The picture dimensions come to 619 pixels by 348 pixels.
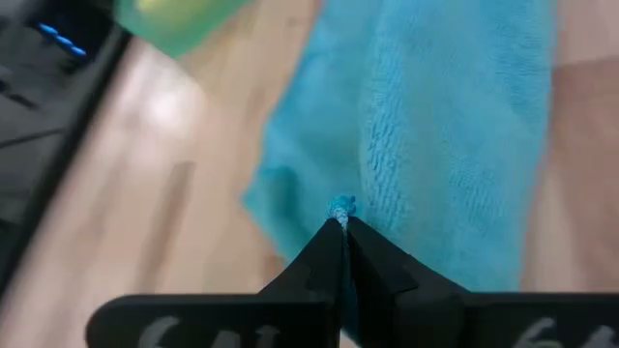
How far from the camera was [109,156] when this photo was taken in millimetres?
360

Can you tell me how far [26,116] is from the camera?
306.2 centimetres

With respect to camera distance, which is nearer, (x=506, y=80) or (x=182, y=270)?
(x=506, y=80)

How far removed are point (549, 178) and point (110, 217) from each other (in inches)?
14.06

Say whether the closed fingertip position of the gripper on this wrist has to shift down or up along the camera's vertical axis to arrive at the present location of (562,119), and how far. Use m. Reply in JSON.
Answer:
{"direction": "up", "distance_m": 0.050}

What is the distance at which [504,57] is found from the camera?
18.0 centimetres

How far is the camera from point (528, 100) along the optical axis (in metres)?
0.171

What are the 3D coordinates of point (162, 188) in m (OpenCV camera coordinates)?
(-0.140, 0.010, 0.292)

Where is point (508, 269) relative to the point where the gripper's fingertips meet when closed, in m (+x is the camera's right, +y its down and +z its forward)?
(0.080, 0.023, 0.033)

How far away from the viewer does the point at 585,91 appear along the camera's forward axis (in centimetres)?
16.9

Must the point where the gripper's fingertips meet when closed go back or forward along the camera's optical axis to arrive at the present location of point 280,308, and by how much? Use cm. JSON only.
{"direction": "back", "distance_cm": 7.5}

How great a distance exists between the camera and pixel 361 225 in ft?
0.316

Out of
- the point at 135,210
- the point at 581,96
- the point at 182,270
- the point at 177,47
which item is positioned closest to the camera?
the point at 581,96

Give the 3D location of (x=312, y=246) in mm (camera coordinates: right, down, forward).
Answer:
(0, 18, 80)

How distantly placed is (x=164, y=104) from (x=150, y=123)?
0.087ft

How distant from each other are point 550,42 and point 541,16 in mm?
18

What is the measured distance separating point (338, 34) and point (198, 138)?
0.527ft

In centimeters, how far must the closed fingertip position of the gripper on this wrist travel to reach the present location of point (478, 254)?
7.5

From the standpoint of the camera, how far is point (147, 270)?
0.835 ft

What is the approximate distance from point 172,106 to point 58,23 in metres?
3.284

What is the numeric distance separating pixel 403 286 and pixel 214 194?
22.2cm

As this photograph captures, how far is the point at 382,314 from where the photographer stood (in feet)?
0.214

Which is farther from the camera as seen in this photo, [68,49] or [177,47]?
[68,49]

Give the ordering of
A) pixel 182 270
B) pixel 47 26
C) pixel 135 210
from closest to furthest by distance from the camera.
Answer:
pixel 182 270, pixel 135 210, pixel 47 26

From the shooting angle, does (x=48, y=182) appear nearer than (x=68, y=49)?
Yes

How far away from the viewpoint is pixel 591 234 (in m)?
0.141

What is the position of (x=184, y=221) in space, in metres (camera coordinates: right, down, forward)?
(-0.107, 0.037, 0.261)
